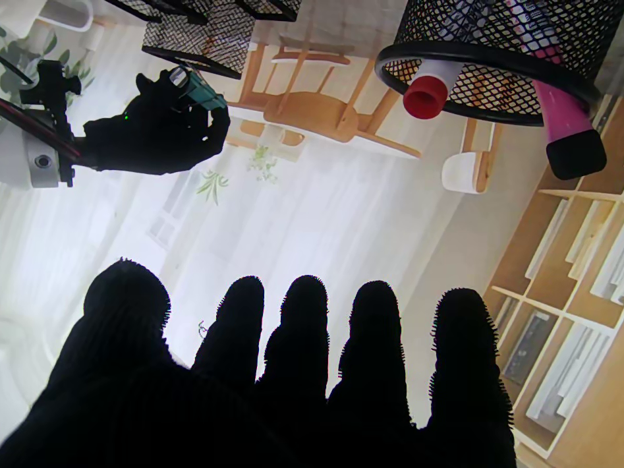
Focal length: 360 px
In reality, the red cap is 1.4 centimeters wide.
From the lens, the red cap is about 12.7 centimeters away.
